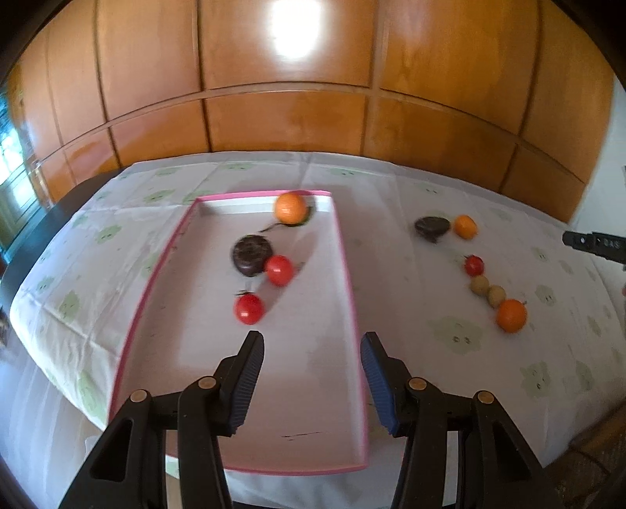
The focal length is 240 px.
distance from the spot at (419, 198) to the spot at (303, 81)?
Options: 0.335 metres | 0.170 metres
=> 0.335 metres
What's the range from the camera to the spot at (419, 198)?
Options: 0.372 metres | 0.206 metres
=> 0.372 metres
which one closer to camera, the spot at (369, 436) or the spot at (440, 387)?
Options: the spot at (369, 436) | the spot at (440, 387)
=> the spot at (369, 436)
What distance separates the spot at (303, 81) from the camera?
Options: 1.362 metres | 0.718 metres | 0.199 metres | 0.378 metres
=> 0.378 metres
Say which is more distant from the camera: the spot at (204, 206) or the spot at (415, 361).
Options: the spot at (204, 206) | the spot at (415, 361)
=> the spot at (204, 206)
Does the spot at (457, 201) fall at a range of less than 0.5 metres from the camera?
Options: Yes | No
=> Yes
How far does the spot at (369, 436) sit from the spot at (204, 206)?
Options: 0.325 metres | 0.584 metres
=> 0.325 metres
